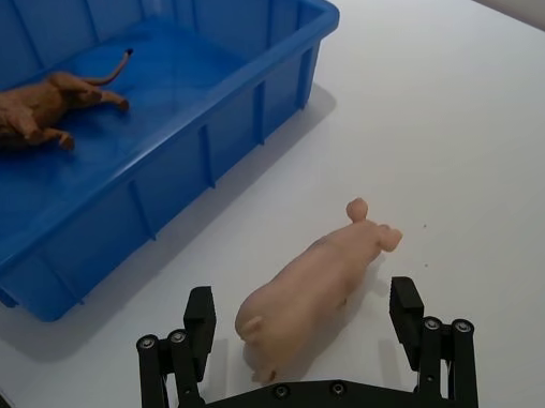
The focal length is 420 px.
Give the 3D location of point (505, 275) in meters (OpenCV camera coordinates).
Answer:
(0.133, 0.041, 0.236)

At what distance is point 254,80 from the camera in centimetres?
21.5

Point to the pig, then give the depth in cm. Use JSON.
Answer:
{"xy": [319, 276], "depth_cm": 17.7}

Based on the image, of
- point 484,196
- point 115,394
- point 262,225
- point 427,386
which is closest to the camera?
point 427,386

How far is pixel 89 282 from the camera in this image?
209 mm

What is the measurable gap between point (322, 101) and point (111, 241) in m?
0.18

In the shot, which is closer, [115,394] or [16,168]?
[115,394]

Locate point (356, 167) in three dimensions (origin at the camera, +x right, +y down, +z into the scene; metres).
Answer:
(0.055, -0.024, 0.275)

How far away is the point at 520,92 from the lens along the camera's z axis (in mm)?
337

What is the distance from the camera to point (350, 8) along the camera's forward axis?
39.1 centimetres

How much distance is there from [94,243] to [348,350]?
129 millimetres

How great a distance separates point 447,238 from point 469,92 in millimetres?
149

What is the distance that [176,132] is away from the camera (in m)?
0.19

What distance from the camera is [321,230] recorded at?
0.804 feet

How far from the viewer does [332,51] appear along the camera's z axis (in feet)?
1.14

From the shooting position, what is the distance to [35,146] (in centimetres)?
26.7

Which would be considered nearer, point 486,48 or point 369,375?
point 369,375

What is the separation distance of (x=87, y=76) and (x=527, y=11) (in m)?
0.42

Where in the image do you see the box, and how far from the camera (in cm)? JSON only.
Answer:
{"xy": [319, 19], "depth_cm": 24.4}

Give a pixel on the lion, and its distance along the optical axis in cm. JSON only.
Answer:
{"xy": [29, 111], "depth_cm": 24.0}
